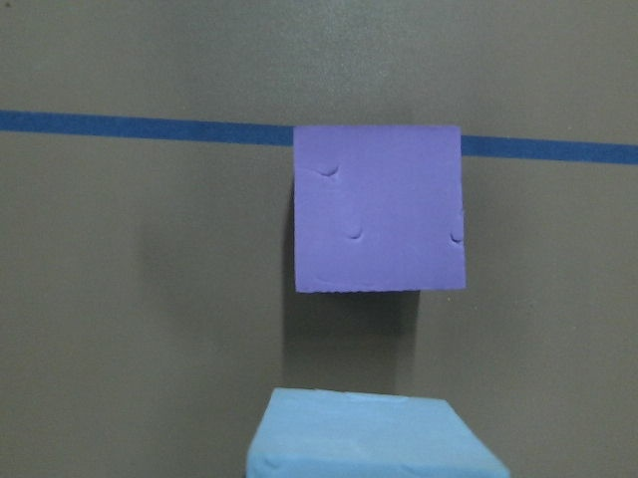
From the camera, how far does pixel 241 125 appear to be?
22.1 cm

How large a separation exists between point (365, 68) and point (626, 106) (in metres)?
0.13

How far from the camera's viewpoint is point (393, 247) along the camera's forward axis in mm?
163

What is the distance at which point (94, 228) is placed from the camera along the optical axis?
21.7 centimetres

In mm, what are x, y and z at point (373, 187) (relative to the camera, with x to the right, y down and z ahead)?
(19, -18, 164)

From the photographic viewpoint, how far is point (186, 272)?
218 millimetres

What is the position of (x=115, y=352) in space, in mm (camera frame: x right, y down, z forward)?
(-96, 54, 216)

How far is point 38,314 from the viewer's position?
0.21m

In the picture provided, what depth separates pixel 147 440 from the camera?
0.22 meters

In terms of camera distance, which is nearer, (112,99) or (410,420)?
(410,420)

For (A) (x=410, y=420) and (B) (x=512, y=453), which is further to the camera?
(B) (x=512, y=453)

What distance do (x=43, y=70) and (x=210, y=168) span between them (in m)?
0.09

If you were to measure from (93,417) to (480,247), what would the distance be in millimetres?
202

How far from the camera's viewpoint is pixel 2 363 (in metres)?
0.21

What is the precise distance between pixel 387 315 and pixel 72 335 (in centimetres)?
14.9

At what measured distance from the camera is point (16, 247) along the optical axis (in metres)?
0.21

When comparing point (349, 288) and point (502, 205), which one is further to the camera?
point (502, 205)

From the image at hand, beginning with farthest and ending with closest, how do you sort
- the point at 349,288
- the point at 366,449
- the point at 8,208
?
the point at 8,208 → the point at 349,288 → the point at 366,449

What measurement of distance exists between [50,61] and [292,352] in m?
0.18

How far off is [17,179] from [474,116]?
0.22 metres

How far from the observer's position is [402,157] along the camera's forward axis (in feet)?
0.54

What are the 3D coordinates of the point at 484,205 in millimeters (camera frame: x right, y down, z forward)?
(82, -16, 227)

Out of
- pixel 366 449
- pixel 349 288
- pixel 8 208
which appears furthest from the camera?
pixel 8 208
